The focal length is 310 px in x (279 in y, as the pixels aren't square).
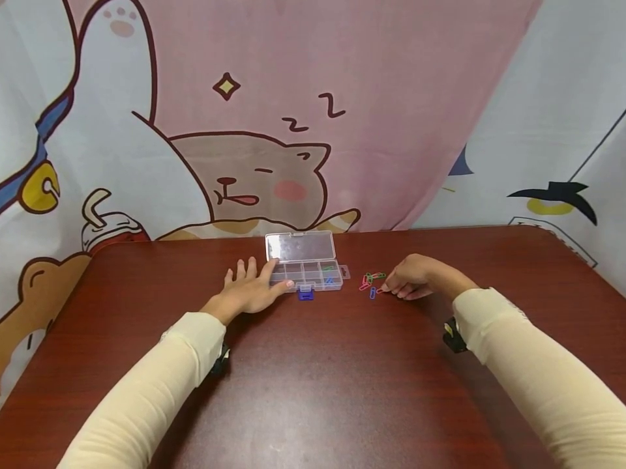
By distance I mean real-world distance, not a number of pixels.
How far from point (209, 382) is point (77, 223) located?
419 millimetres

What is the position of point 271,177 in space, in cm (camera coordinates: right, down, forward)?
(-8.1, -12.3, 58.8)

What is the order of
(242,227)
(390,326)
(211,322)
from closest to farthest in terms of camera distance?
1. (211,322)
2. (390,326)
3. (242,227)

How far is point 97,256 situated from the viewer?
630 mm

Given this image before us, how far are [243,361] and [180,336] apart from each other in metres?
0.141

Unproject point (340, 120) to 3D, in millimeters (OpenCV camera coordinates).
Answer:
(43, -207, 517)

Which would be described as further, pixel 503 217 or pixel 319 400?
pixel 503 217

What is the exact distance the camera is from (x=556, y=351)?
34.4 centimetres

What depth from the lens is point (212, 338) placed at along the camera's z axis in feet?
1.236

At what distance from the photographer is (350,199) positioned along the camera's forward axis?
659mm

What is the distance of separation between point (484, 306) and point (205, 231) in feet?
1.720

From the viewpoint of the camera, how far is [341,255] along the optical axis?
25.23 inches

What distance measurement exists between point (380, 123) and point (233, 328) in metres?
0.458

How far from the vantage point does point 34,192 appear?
0.397 metres

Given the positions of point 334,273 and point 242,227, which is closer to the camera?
point 334,273

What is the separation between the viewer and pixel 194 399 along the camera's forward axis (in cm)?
41.5

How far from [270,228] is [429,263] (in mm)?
338

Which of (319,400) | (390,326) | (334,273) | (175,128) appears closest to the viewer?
(319,400)

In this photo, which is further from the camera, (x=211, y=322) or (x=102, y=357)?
(x=102, y=357)

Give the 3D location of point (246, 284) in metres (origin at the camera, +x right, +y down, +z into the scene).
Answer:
(-0.113, 0.095, 0.506)

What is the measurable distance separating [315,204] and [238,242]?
0.200 metres

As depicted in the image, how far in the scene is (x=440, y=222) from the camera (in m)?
0.745

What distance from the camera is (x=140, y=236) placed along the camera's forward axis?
65.9 centimetres
